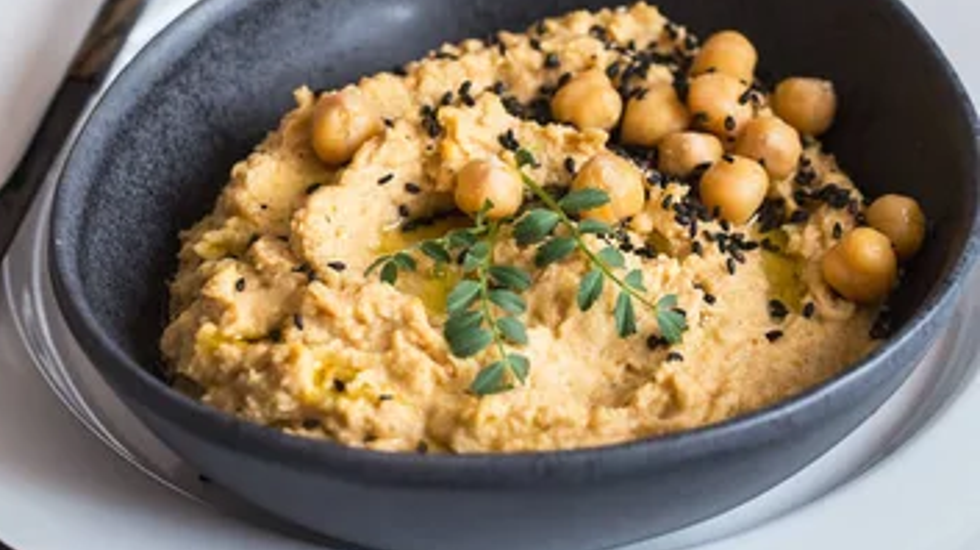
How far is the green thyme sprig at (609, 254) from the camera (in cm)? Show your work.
Edge pixels: (570, 184), (667, 345)
Physical span ≈ 3.0 cm
Span in the image = √((667 − 570)² + (345 − 184)²) = 188 px
Focal length ≈ 3140 px
Depth = focal length × physical span / span in the image = 3140 × 3.0 / 188 = 50.1 cm
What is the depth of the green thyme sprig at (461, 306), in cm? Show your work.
Edge pixels: (406, 235), (525, 380)
Physical span ≈ 2.9 cm
Span in the image = √((525 − 406)² + (380 − 235)²) = 188 px
Depth = focal length × physical span / span in the image = 3140 × 2.9 / 188 = 48.4 cm
